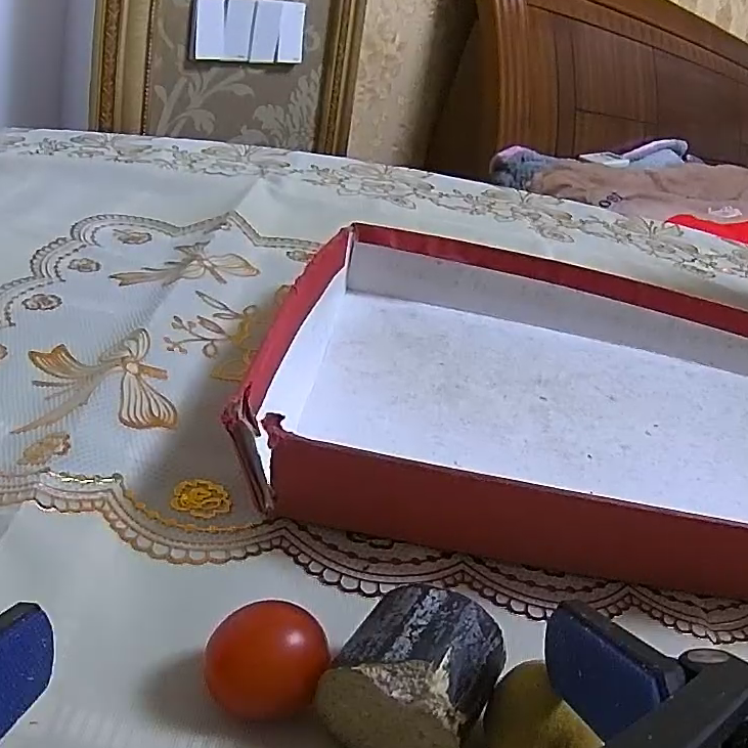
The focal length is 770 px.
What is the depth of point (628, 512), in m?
0.196
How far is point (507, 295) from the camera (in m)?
0.363
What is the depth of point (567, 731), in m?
0.146
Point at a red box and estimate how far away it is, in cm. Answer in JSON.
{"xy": [441, 394], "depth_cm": 29.8}
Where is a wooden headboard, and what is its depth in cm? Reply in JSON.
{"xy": [577, 61], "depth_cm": 126.9}
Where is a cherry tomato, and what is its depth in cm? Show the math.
Location: (265, 652)
Edge pixels: (204, 659), (330, 659)
Span in pixels = 330 - 204 = 126 px
True span ≈ 2.7 cm
Depth = focal length * true span / span in pixels = 770 * 2.7 / 126 = 16.5 cm
